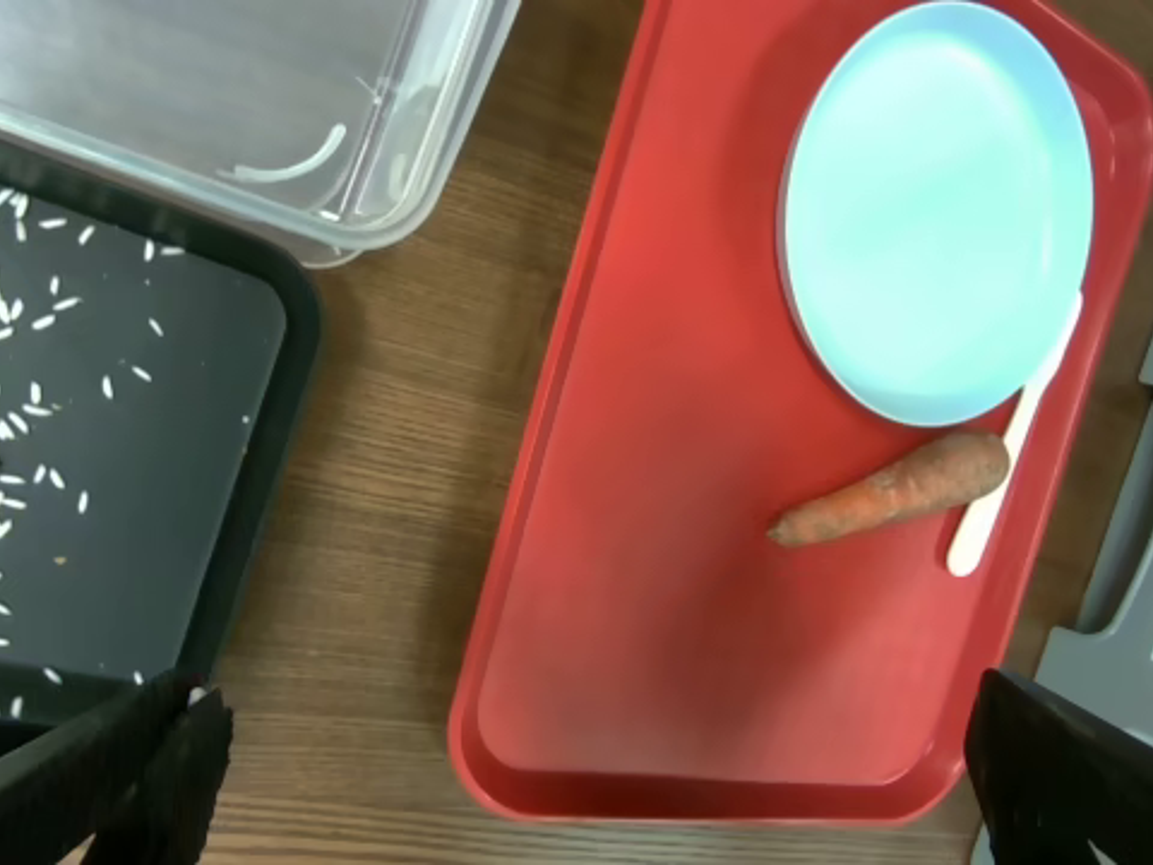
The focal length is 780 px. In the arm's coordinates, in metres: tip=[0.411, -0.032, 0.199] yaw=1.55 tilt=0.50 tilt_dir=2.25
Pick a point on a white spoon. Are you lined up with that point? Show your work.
White spoon: pixel (971, 537)
Going straight down, the gripper lands at: (375, 449)
Gap right in the image: about 0.295 m
Gap up in the image: about -0.061 m
Image right, in the arm's axes = (cos(yaw), sin(yaw)) = (cos(1.55), sin(1.55)) = (0.021, 1.000)
Image up, in the arm's axes = (-sin(yaw), cos(yaw)) = (-1.000, 0.021)
Move = gap right * image right + gap up * image up = 0.295 * (0.021, 1.000) + (-0.061) * (-1.000, 0.021) = (0.067, 0.294) m
Goal = tip + move = (0.411, -0.032) + (0.067, 0.294) = (0.478, 0.262) m
Length of the move = sqrt(0.067^2 + 0.294^2) = 0.302 m
Lined up (within 0.02 m)? 0.302 >= 0.02, so no
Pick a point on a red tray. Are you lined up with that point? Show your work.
Red tray: pixel (717, 676)
Going straight down, the gripper lands at: (375, 449)
Gap right in the image: about 0.149 m
Gap up in the image: about -0.114 m
Image right, in the arm's axes = (cos(yaw), sin(yaw)) = (cos(1.55), sin(1.55)) = (0.021, 1.000)
Image up, in the arm's axes = (-sin(yaw), cos(yaw)) = (-1.000, 0.021)
Move = gap right * image right + gap up * image up = 0.149 * (0.021, 1.000) + (-0.114) * (-1.000, 0.021) = (0.117, 0.147) m
Goal = tip + move = (0.411, -0.032) + (0.117, 0.147) = (0.528, 0.115) m
Length of the move = sqrt(0.117^2 + 0.147^2) = 0.188 m
Lined up (within 0.02 m)? 0.188 >= 0.02, so no
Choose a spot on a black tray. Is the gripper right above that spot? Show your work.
Black tray: pixel (171, 448)
Going straight down, the gripper lands at: (375, 449)
Gap right in the image: about -0.067 m
Gap up in the image: about 0.005 m
Image right, in the arm's axes = (cos(yaw), sin(yaw)) = (cos(1.55), sin(1.55)) = (0.021, 1.000)
Image up, in the arm's axes = (-sin(yaw), cos(yaw)) = (-1.000, 0.021)
Move = gap right * image right + gap up * image up = -0.067 * (0.021, 1.000) + 0.005 * (-1.000, 0.021) = (-0.006, -0.067) m
Goal = tip + move = (0.411, -0.032) + (-0.006, -0.067) = (0.405, -0.099) m
Length of the move = sqrt((-0.006)^2 + (-0.067)^2) = 0.067 m
Lined up (within 0.02 m)? 0.067 >= 0.02, so no
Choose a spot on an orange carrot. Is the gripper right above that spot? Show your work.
Orange carrot: pixel (957, 467)
Going straight down, the gripper lands at: (375, 449)
Gap right in the image: about 0.253 m
Gap up in the image: about -0.017 m
Image right, in the arm's axes = (cos(yaw), sin(yaw)) = (cos(1.55), sin(1.55)) = (0.021, 1.000)
Image up, in the arm's axes = (-sin(yaw), cos(yaw)) = (-1.000, 0.021)
Move = gap right * image right + gap up * image up = 0.253 * (0.021, 1.000) + (-0.017) * (-1.000, 0.021) = (0.022, 0.253) m
Goal = tip + move = (0.411, -0.032) + (0.022, 0.253) = (0.433, 0.221) m
Length of the move = sqrt(0.022^2 + 0.253^2) = 0.254 m
Lined up (within 0.02 m)? 0.254 >= 0.02, so no
